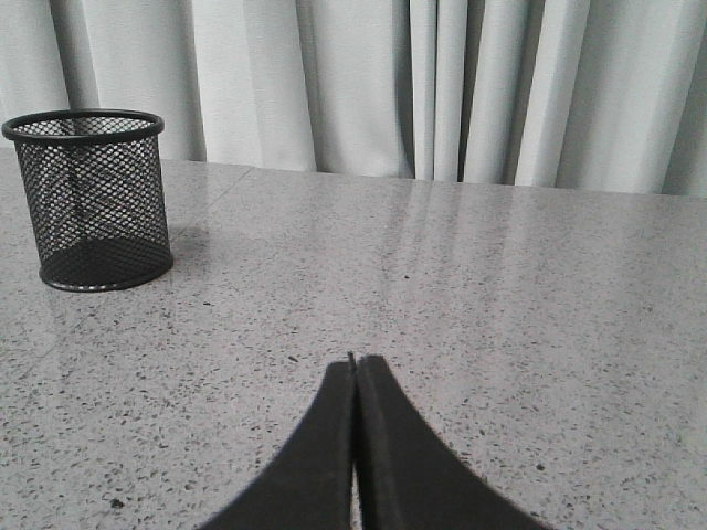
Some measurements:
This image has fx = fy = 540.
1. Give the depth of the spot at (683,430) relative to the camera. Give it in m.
0.244m.
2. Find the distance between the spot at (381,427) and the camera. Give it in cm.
8.4cm.
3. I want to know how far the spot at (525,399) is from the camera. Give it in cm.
25.9cm.
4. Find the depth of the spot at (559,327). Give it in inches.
12.6in.
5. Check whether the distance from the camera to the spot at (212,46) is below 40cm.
No.
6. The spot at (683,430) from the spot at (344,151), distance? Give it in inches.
18.8in.
